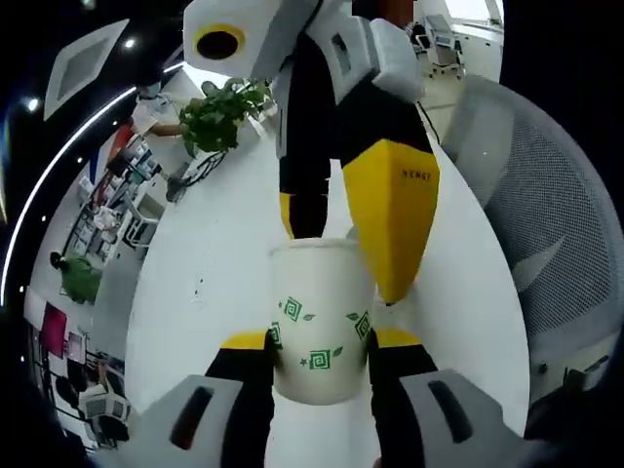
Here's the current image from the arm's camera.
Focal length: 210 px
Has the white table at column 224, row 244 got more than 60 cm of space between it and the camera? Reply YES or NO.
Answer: NO.
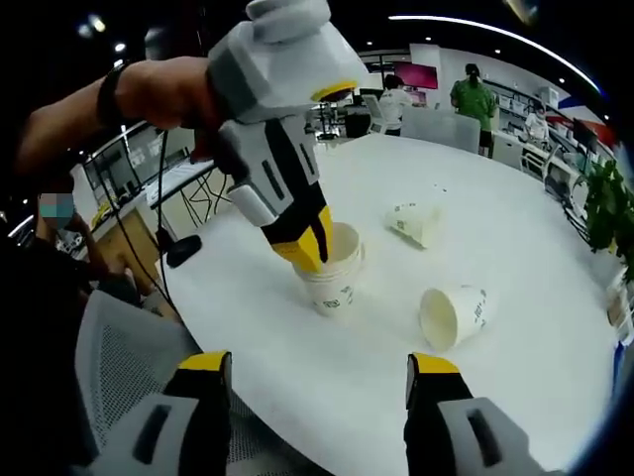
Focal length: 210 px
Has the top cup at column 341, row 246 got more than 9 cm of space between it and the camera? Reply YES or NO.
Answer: YES.
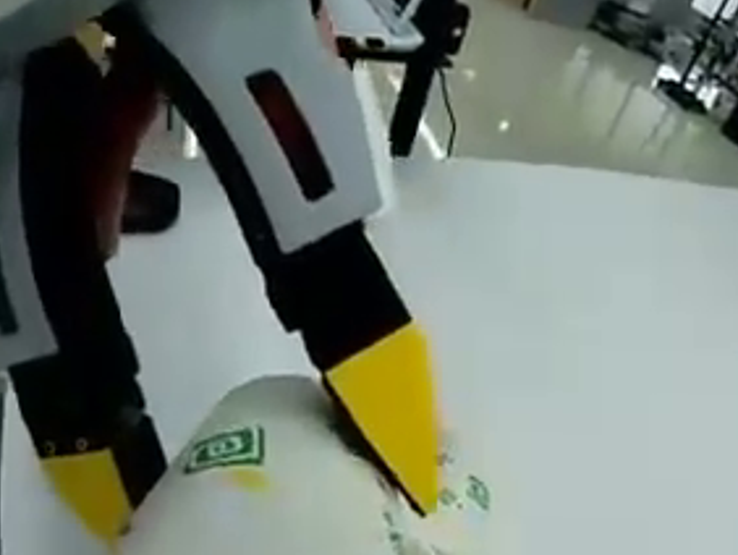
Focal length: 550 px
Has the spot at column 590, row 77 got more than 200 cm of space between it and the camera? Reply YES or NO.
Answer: YES.
